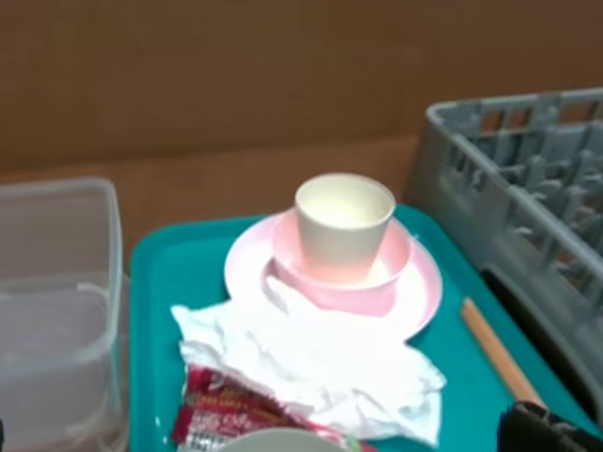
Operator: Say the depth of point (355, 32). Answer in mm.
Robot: Roughly 627 mm from the viewpoint.
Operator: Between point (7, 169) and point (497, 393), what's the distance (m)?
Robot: roughly 0.595 m
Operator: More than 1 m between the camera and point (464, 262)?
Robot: No
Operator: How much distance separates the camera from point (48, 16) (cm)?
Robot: Maybe 53.3 cm.
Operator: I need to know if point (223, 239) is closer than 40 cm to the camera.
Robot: No
